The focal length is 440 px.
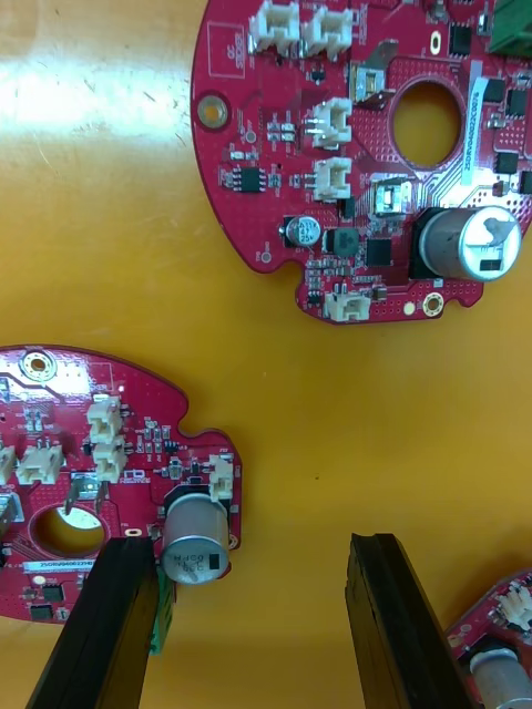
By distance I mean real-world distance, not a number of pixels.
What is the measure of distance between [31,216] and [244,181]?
0.053 m

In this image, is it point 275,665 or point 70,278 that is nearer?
point 70,278

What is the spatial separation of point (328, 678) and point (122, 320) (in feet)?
0.454

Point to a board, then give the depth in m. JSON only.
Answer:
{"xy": [100, 471], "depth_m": 0.101}

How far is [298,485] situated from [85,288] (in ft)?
0.264

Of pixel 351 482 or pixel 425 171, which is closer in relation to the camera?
pixel 425 171

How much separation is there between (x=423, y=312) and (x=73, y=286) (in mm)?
88

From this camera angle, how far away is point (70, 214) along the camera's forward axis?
10.4cm

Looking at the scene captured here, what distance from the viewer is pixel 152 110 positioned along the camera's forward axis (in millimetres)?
100

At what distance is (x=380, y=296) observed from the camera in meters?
0.104

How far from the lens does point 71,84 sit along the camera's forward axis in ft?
0.319

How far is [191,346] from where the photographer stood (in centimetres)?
11.4

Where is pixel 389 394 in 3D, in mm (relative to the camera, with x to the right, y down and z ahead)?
(38, 14, 123)

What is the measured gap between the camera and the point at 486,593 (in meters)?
0.144

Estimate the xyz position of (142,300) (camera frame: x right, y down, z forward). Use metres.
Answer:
(-0.029, -0.011, 0.110)

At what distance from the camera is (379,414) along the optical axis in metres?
0.125

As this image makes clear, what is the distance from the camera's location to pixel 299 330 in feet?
0.381
